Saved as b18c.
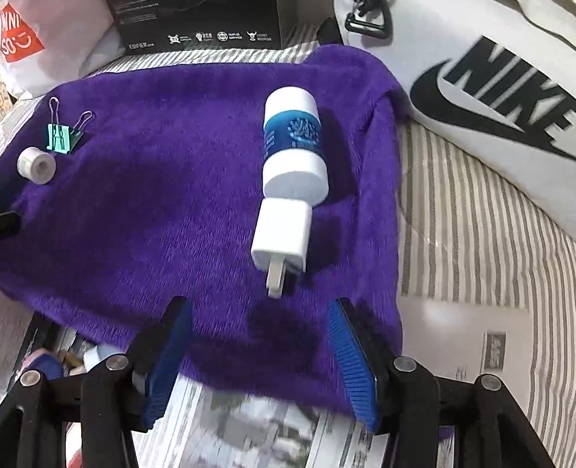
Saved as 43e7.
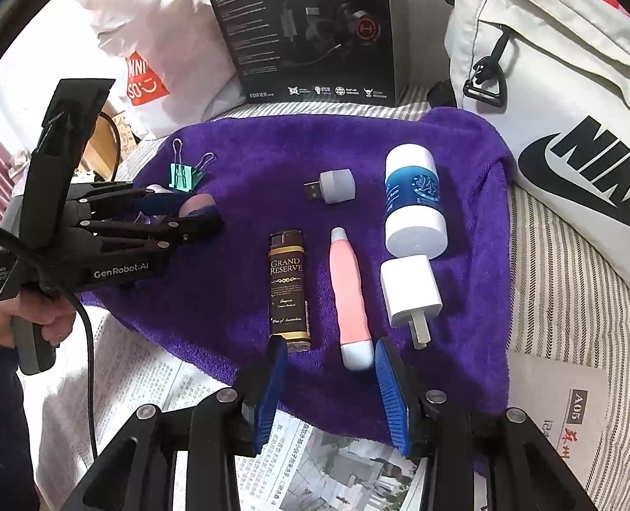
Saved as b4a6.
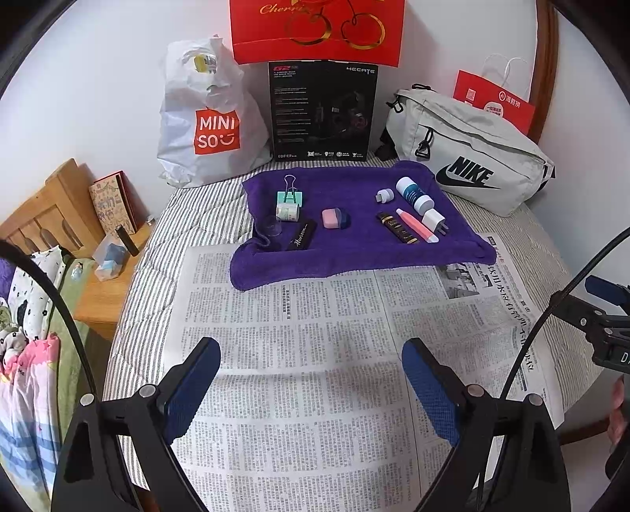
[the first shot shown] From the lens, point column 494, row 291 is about 15.1 centimeters away.
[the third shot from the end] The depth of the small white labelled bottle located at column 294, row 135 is 16.1 centimeters.
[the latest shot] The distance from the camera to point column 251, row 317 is 27.6 centimeters.
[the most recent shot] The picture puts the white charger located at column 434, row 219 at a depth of 34.1 centimeters.
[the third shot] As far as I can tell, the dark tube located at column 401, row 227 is 34.8 centimeters from the camera.
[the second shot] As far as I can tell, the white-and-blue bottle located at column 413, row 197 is 14.3 centimeters from the camera.
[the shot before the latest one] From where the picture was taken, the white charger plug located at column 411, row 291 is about 12.2 centimeters away.
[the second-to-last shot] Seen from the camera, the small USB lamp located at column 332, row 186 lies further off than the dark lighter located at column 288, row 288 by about 2.6 centimeters.
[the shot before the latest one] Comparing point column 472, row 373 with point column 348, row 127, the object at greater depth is point column 348, row 127.
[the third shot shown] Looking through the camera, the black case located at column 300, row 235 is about 33.4 centimeters away.
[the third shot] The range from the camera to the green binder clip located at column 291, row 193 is 38.0 centimeters.
